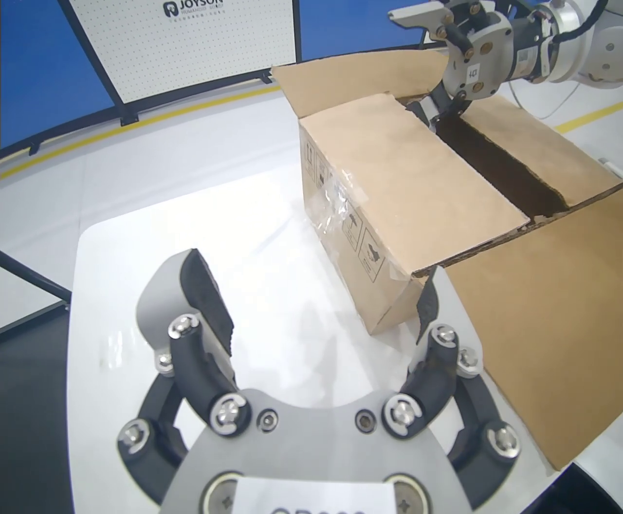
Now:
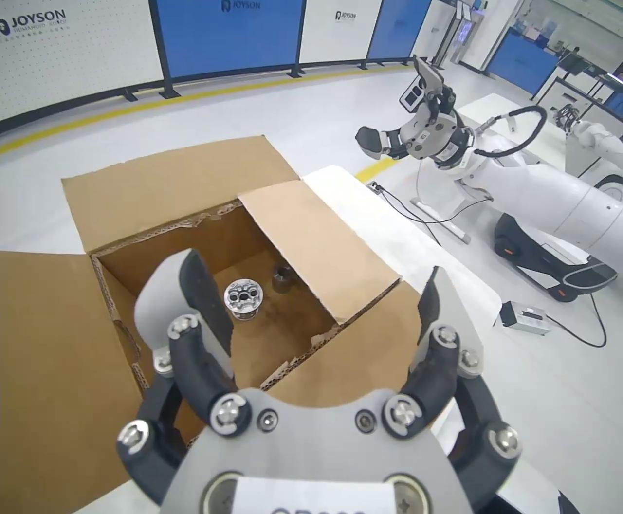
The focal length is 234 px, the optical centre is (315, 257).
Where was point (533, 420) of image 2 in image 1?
out of view
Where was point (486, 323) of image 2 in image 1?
out of view
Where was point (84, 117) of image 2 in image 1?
[230, 95]
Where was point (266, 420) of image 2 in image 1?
on the gripper
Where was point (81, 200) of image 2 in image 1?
[291, 76]
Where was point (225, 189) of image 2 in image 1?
[415, 81]
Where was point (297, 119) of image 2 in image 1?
hidden
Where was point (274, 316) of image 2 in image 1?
hidden
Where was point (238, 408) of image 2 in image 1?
on the gripper
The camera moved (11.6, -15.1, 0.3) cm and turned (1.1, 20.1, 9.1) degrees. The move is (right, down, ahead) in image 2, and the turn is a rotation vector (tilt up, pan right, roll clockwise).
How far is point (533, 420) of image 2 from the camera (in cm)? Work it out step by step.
In image 1: out of view, so can't triangulate
Estimated depth ~ 99.5 cm
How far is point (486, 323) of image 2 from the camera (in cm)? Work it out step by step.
In image 1: out of view, so can't triangulate
Estimated depth ~ 49.6 cm
